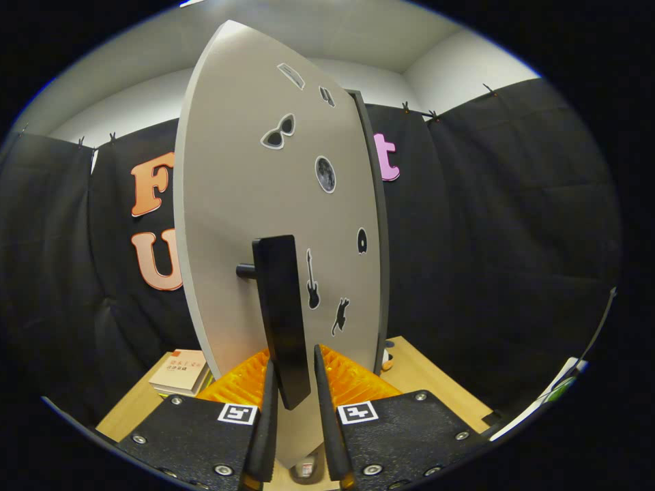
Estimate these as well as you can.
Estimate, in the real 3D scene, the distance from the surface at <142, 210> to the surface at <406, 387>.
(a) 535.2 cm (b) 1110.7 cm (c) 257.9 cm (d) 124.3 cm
d
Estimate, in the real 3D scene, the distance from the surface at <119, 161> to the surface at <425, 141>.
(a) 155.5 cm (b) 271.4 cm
a
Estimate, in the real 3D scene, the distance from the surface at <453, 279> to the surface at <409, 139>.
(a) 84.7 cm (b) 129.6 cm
a
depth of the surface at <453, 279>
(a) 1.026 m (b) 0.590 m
a
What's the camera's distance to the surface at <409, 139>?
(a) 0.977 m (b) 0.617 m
a
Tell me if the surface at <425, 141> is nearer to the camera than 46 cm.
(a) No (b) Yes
a
